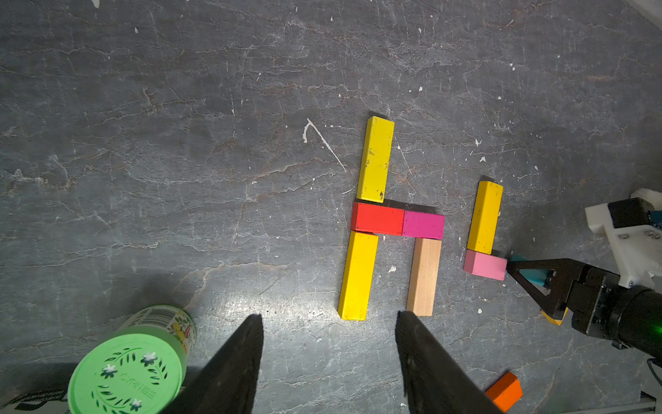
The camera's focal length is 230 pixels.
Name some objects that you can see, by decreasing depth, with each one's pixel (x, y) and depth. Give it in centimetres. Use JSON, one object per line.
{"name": "orange wooden block", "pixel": [507, 390], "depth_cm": 32.5}
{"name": "yellow wooden block", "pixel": [482, 233], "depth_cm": 30.9}
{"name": "pink wooden block", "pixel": [477, 263], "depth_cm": 30.5}
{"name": "natural wood block", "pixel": [425, 264], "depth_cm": 28.3}
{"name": "pink wooden block", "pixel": [419, 225], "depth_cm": 27.8}
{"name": "yellow wooden block", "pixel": [373, 174], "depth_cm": 26.0}
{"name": "yellow wooden block", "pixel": [361, 254], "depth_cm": 25.8}
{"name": "red wooden block", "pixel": [366, 218], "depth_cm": 25.7}
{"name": "green lidded canister", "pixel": [141, 368], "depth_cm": 16.7}

